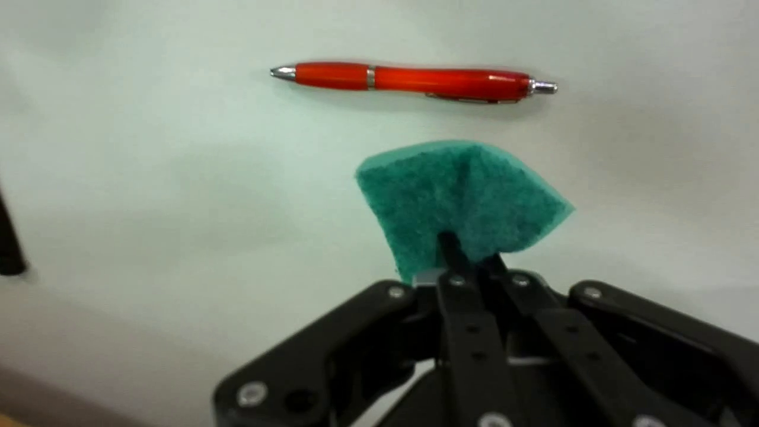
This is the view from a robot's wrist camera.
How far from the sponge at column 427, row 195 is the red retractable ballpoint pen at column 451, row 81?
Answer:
2.9 inches
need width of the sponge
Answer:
2.3 inches
